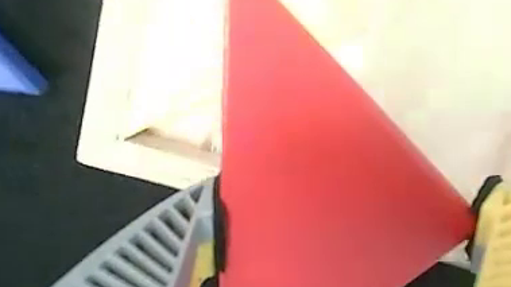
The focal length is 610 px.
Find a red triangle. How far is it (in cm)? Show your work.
Location: (340, 214)
Endpoints: (220, 183), (449, 186)
Size in the image = sqrt((449 - 220)^2 + (186 - 183)^2) = 229 px
Real size: about 4.4 cm
Depth = focal length * real size / size in the image = 610 * 4.4 / 229 = 11.7 cm
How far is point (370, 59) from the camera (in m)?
0.16
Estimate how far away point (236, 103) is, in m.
0.11
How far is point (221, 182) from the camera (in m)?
0.12
